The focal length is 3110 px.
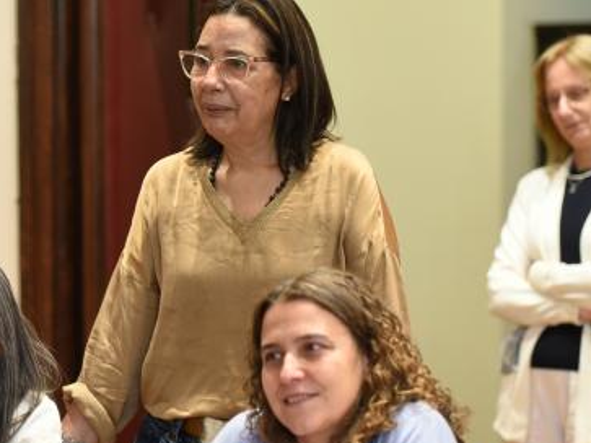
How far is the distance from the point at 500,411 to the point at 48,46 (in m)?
1.52

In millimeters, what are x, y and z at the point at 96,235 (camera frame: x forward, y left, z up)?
(7972, 509, -36)

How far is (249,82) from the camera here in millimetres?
5592

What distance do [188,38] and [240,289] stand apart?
105 inches

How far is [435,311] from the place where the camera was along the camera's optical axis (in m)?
11.0

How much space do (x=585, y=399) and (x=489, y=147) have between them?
3.03m

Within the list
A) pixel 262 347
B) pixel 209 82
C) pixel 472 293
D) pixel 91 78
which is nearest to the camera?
pixel 262 347

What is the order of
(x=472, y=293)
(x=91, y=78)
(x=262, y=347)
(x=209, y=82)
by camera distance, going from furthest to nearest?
(x=472, y=293), (x=91, y=78), (x=209, y=82), (x=262, y=347)

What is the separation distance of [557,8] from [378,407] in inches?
272

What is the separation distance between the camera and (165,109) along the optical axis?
323 inches

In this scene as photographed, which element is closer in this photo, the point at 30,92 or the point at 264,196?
the point at 264,196

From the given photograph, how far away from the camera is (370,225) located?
220 inches

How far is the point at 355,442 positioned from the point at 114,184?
3.50m

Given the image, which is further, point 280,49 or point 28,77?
point 28,77

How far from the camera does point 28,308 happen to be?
7996mm

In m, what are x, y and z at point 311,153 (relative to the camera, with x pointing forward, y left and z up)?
(5.72, -0.03, 0.12)

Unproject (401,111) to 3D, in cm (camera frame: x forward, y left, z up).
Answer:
(1099, -37, 39)

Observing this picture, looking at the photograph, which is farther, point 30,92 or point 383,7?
point 383,7

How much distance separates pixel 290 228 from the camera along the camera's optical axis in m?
5.62

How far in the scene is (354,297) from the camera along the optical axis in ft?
15.6

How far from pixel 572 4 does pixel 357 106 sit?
1062 mm

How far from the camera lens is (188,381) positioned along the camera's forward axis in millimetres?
5688

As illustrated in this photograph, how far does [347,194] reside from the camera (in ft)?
18.5
